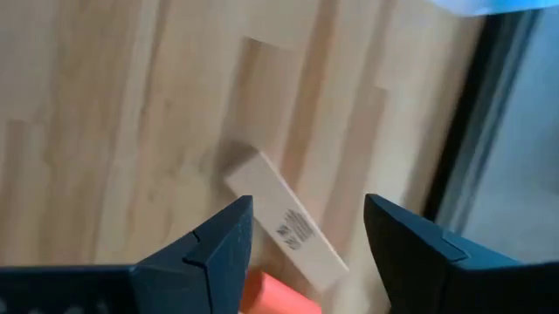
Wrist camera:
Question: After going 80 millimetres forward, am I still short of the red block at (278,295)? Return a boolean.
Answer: false

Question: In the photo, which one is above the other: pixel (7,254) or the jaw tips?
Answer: the jaw tips

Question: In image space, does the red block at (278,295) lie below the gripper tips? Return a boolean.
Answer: true

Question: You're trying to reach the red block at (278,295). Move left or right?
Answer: left

